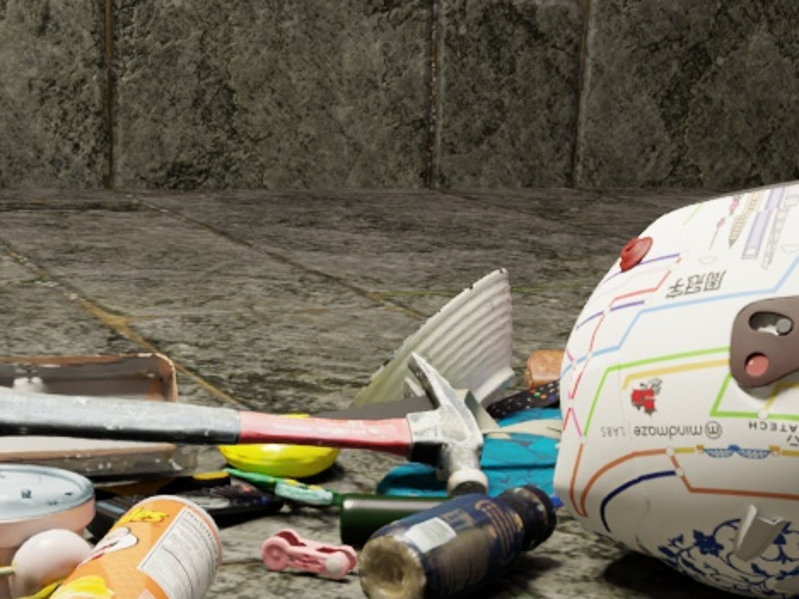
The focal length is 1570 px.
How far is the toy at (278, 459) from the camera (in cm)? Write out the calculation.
Opposite edges: (218, 450), (338, 456)
Physical span ≈ 8.8 cm
Apparent span = √((338 - 218)² + (456 - 450)²) = 120 px
Distance from the camera = focal length × physical span / apparent span = 1570 × 8.8 / 120 = 115.1 cm
